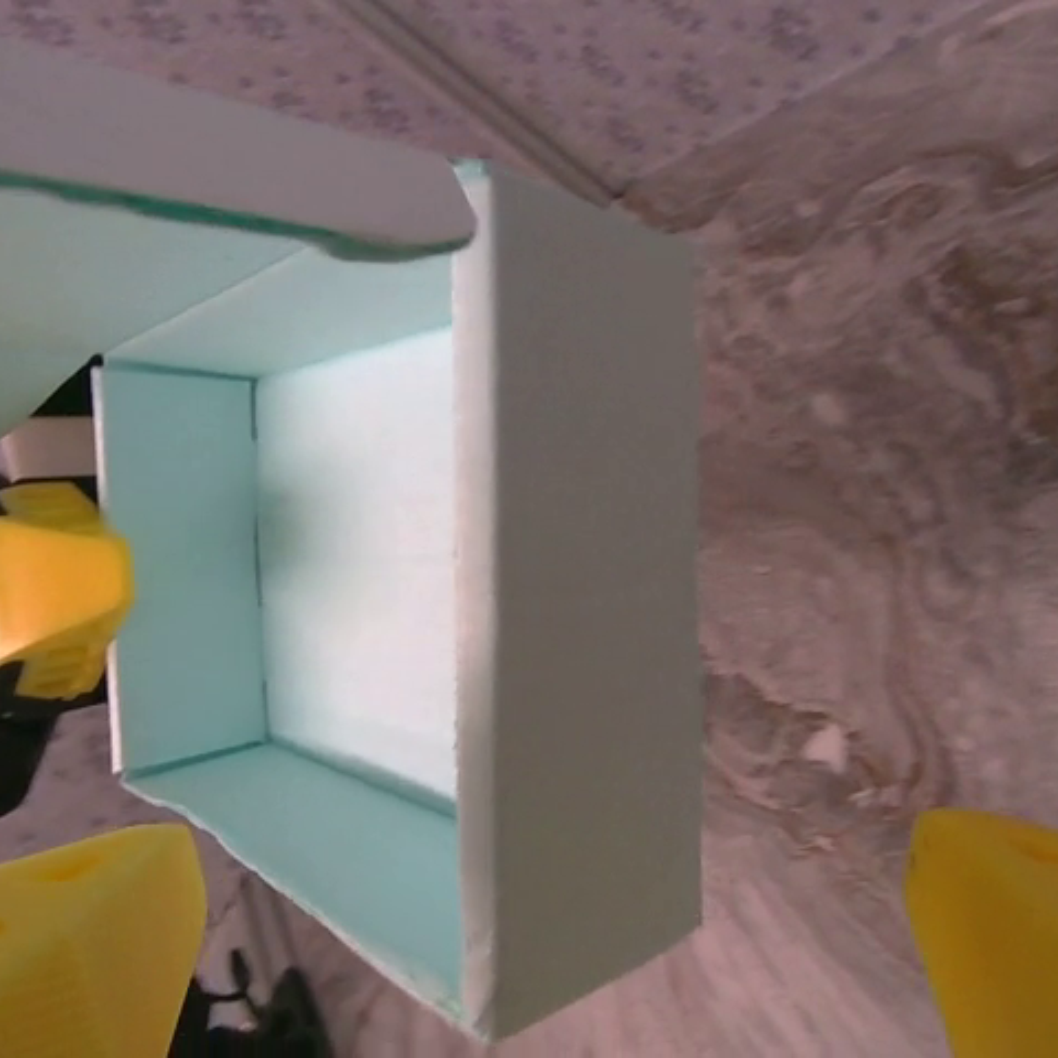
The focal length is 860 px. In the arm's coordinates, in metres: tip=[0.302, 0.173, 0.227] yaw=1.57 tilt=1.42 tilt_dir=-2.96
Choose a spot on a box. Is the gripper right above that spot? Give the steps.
Box: pixel (574, 598)
Going straight down, the gripper lands at: (552, 855)
Gap right in the picture ≈ 0.016 m
Gap up in the picture ≈ 0.021 m
Picture right, in the arm's axes = (cos(yaw), sin(yaw)) = (cos(1.57), sin(1.57)) = (0.001, 1.000)
Picture up, in the arm's axes = (-sin(yaw), cos(yaw)) = (-1.000, 0.001)
Move = gap right × picture right + gap up × picture up = 0.016 × (0.001, 1.000) + 0.021 × (-1.000, 0.001) = (-0.021, 0.016) m
Goal = tip + move = (0.302, 0.173) + (-0.021, 0.016) = (0.281, 0.189) m
Length of the move = √((-0.021)² + 0.016²) = 0.026 m
Lined up (within 0.02 m)? 0.026 ≥ 0.02, so no
